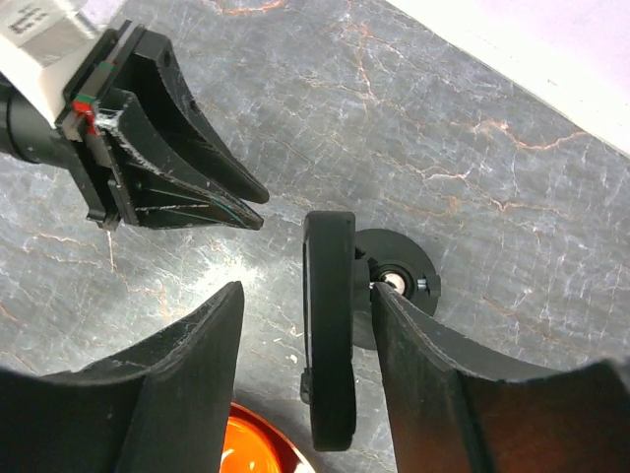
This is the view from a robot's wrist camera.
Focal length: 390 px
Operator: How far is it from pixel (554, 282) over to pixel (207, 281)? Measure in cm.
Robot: 33.1
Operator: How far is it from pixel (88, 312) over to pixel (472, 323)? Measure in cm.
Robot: 38.3
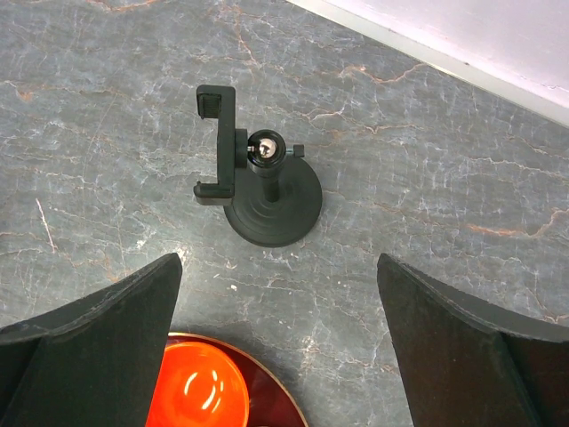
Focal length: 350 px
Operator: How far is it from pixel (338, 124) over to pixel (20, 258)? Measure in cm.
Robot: 40.1
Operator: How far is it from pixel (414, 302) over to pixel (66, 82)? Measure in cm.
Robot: 48.8
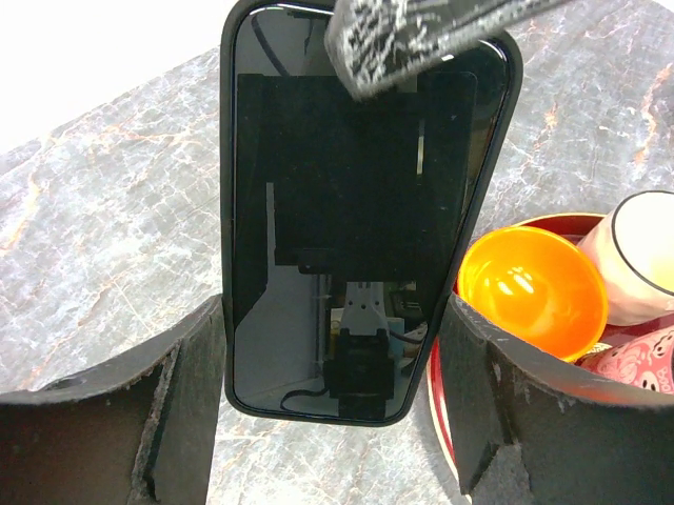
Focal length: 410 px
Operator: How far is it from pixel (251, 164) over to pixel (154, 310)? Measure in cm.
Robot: 30.5
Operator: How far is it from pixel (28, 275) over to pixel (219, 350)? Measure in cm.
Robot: 36.5
